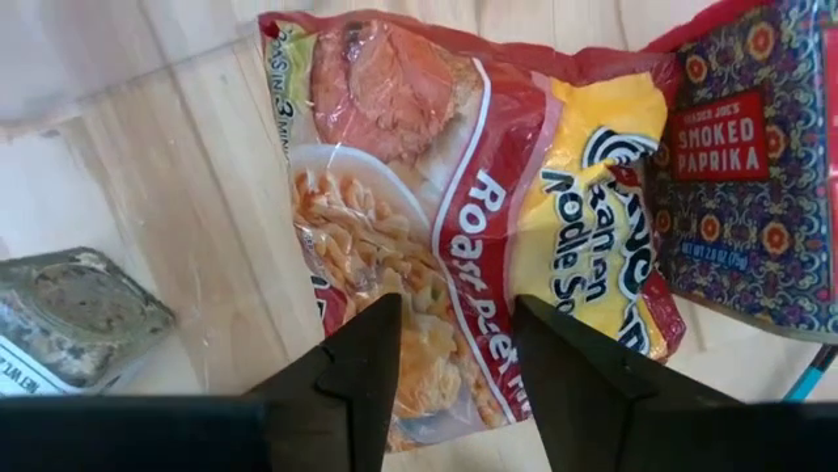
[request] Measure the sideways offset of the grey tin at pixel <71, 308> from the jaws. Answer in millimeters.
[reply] Left by 115 mm.
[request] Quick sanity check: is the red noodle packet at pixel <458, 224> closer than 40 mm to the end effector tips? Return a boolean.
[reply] True
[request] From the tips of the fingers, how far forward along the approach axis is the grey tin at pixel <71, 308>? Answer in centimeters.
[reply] Approx. 1.5 cm.
